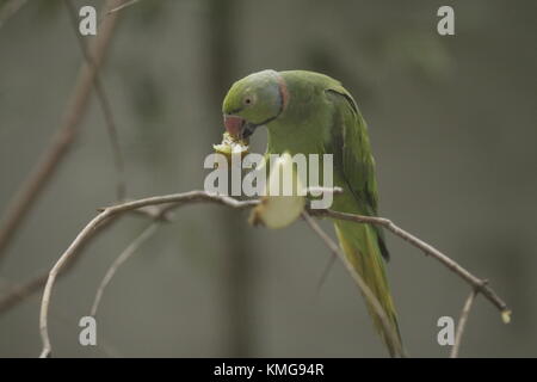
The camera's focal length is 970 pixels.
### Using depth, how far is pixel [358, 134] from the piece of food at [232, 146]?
That's roughly 17.2 cm.

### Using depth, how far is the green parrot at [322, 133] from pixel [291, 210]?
That's roughly 26.9 cm.

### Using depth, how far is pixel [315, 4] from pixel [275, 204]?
That's roughly 61.2 cm.

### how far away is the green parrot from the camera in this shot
Estimated at 91.2 cm.

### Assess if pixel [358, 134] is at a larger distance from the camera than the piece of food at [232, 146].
Yes.

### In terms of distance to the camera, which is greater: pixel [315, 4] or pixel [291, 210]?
Pixel [315, 4], by depth.

